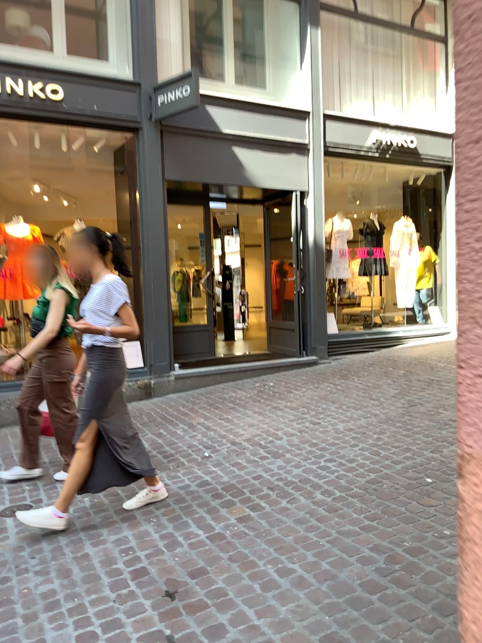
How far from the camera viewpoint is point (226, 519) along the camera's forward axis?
9.52ft

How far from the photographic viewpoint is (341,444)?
393cm

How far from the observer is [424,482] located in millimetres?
3088

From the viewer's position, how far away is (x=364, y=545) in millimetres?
2486

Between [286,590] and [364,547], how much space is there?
465 millimetres

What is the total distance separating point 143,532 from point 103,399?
29.3 inches

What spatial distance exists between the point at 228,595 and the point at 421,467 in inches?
64.1

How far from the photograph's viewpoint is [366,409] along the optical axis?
483 cm

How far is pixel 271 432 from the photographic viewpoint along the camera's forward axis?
443cm

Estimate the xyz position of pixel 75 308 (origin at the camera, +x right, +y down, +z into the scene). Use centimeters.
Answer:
(-111, -7, 356)

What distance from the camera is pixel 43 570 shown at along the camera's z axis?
2.57 m

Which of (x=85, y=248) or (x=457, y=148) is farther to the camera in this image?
(x=85, y=248)

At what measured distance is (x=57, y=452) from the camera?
12.9 ft

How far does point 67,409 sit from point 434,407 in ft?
9.95

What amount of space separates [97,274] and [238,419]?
2.37m

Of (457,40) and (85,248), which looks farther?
(85,248)

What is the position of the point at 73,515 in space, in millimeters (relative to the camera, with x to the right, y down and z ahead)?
(-989, 1142, 3127)

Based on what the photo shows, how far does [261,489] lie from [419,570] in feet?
3.93

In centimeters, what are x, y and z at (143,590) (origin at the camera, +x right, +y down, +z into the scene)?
(-42, 116, 230)

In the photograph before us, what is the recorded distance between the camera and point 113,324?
2975 millimetres
